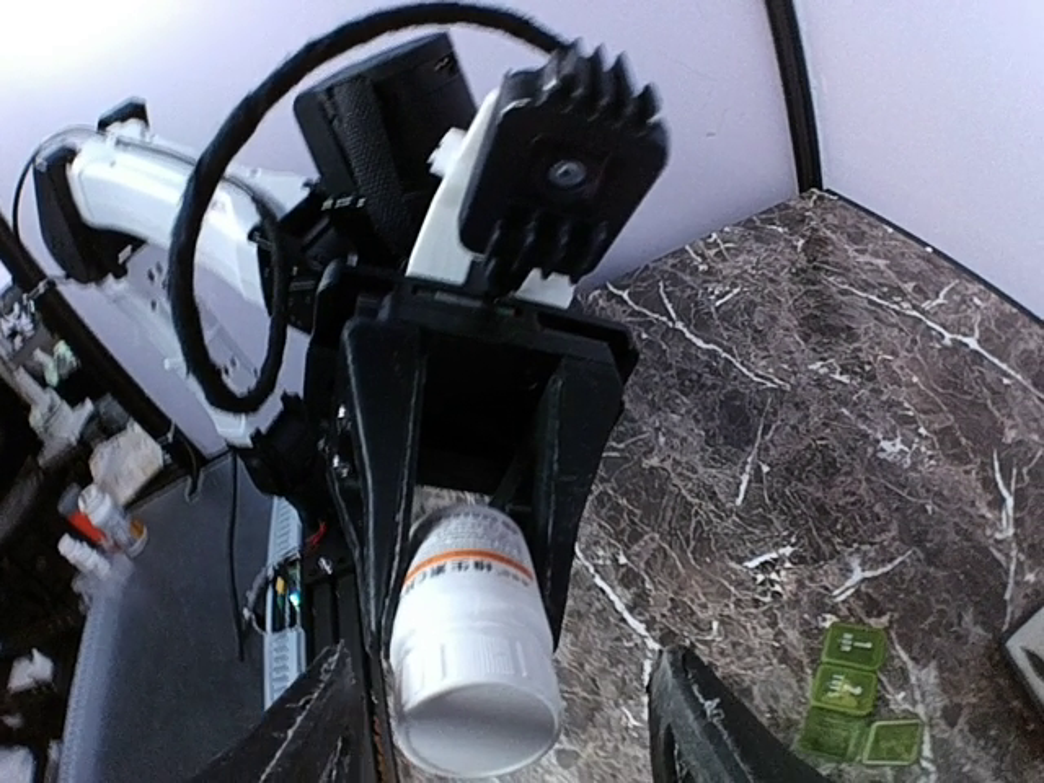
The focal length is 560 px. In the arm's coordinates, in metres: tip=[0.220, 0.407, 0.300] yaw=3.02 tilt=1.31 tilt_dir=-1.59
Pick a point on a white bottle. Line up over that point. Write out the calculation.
White bottle: at (477, 713)
Going straight down, the gripper lands at: (508, 676)
Error right in the picture ≈ -0.002 m
Error up in the picture ≈ -0.010 m
Picture right, in the arm's axes = (cos(yaw), sin(yaw)) = (cos(3.02), sin(3.02)) = (-0.993, 0.121)
Picture up, in the arm's axes = (-sin(yaw), cos(yaw)) = (-0.121, -0.993)
Move = error right * picture right + error up * picture up = -0.002 * (-0.993, 0.121) + (-0.010) * (-0.121, -0.993) = (0.003, 0.010) m
New position = tip + move = (0.220, 0.407) + (0.003, 0.010) = (0.223, 0.417) m
Length of the move = sqrt(0.003^2 + 0.010^2) = 0.010 m
Lined up already (within 0.02 m)? 0.010 < 0.02, so yes
